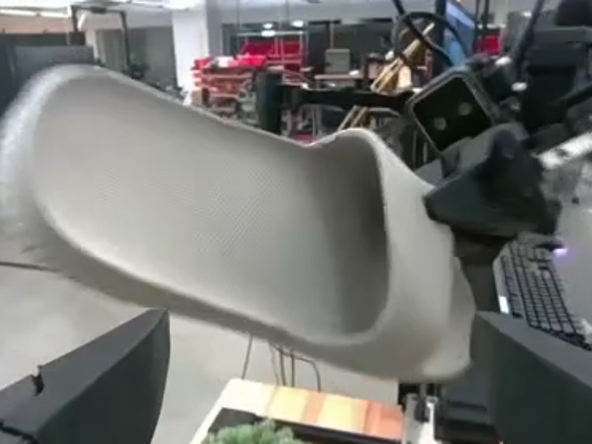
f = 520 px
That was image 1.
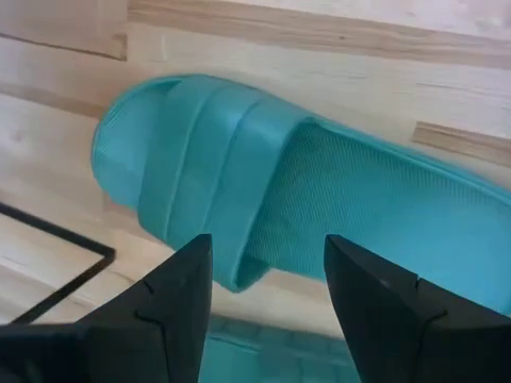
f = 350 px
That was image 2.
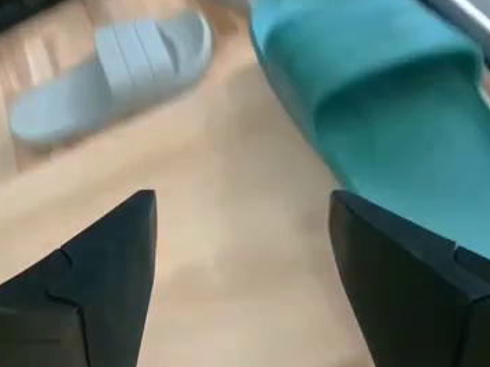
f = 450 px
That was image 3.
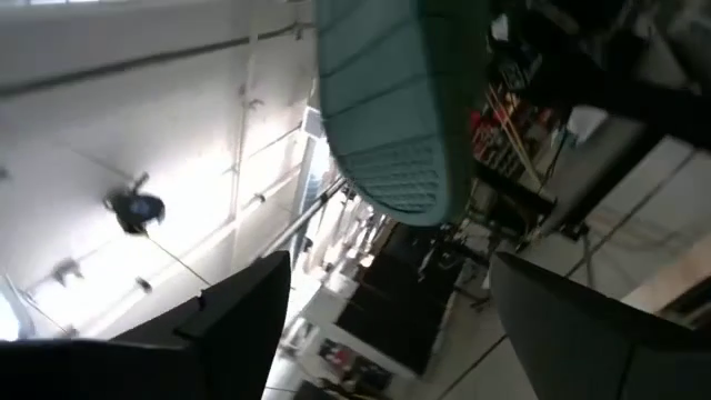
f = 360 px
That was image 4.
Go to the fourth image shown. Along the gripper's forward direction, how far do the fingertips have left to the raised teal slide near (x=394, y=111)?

Counting only the direction the gripper points, the raised teal slide near (x=394, y=111) is ahead of the jaw tips by 7.8 cm.

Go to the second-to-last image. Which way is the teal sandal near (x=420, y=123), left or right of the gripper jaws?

To bring the tool in line with the teal sandal near (x=420, y=123), nudge it right.

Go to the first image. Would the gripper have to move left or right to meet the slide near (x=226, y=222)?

To center on the slide near (x=226, y=222), the arm must translate left.

